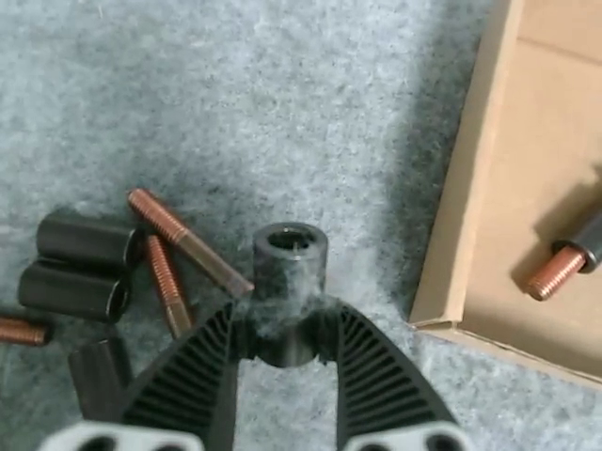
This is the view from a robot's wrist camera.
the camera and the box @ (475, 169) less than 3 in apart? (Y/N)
N

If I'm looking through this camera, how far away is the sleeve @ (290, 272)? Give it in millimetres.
It's roughly 105 mm from the lens.

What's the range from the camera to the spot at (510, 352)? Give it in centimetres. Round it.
The depth is 13 cm.

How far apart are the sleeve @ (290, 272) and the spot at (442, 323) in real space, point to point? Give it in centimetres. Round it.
My estimate is 6 cm.

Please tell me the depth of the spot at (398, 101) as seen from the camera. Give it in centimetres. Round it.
It's about 19 cm away.

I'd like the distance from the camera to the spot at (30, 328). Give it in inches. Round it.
Roughly 6 in.

